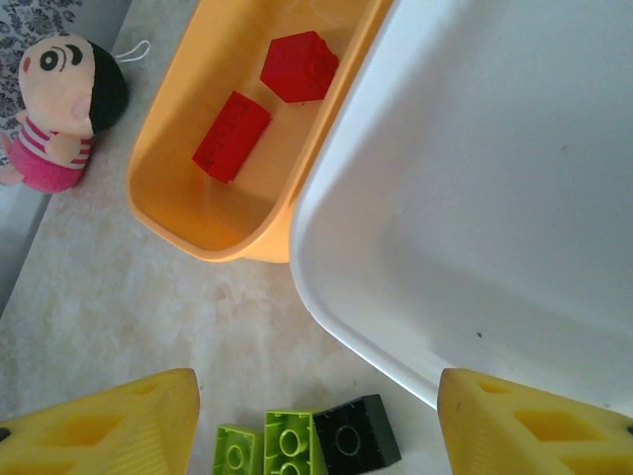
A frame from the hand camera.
[request] Which side of centre would the pink plush doll appear on in a copy of this photo wrongly mirrored left-to-right once, left or right?
[A] left
[B] right
[reply] [B]
[request] From the camera's perspective, should a hand pushing the pink plush doll sideways away from the gripper start on its left or right side?
[A] left
[B] right
[reply] [B]
